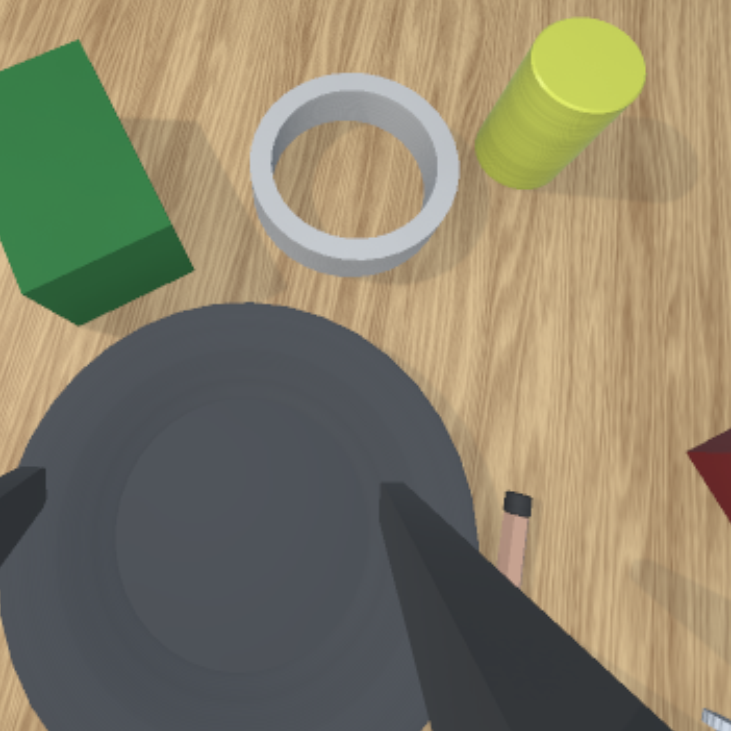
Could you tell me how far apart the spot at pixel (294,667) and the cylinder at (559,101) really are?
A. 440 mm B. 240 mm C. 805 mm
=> B.
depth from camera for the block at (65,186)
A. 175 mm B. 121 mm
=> A.
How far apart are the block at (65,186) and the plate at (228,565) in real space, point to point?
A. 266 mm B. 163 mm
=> B.
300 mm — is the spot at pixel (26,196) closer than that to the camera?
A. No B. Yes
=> B.
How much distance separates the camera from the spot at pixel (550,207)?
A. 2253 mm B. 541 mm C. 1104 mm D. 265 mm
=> D.
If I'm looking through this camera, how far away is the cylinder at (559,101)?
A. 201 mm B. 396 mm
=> A.
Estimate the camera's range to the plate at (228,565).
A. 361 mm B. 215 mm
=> B.
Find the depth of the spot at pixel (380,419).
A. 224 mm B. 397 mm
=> A.
